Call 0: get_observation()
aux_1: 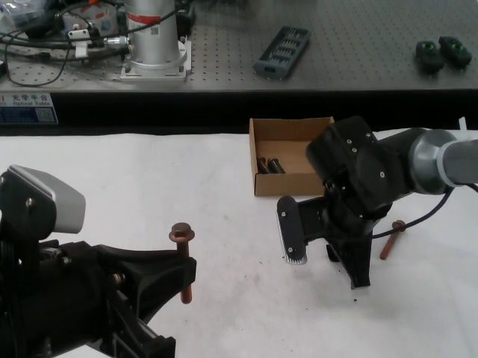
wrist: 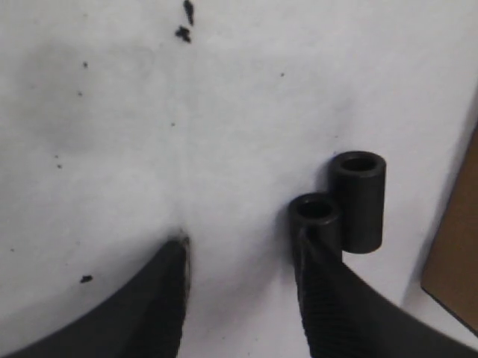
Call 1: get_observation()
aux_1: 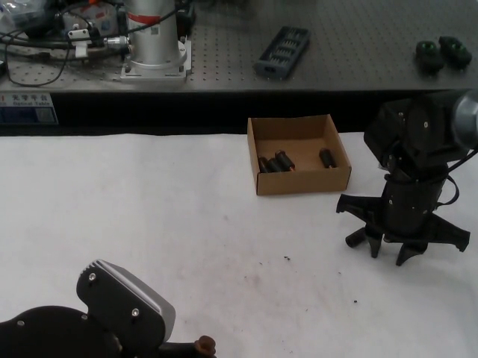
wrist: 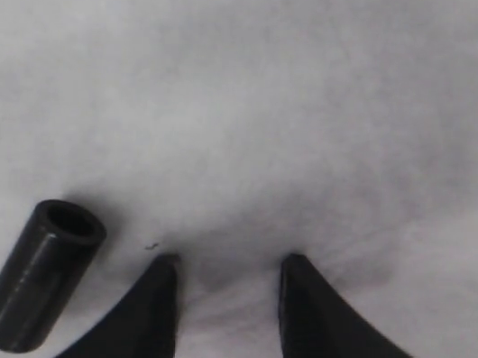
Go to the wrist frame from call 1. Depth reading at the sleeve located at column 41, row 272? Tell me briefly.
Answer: 9.7 centimeters, roughly.
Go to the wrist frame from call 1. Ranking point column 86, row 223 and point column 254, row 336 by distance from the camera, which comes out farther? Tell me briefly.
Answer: Point column 254, row 336.
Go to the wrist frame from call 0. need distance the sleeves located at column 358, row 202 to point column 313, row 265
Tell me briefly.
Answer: Around 3.2 centimeters, point to point.
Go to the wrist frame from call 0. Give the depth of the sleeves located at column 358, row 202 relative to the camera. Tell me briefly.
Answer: About 12.0 centimeters from the camera.
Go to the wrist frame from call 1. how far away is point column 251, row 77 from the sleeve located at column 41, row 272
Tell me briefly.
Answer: roughly 6.5 centimeters
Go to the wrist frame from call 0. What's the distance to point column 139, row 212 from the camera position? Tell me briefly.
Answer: 10.7 centimeters.
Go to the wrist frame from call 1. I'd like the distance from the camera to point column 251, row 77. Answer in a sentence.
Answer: It's 10.5 centimeters away.
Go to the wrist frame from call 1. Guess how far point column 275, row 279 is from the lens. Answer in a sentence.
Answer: It's 12.1 centimeters away.
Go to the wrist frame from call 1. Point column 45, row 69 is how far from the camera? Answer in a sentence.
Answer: The depth is 10.1 centimeters.
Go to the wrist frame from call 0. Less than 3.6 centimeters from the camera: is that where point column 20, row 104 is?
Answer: Nope.
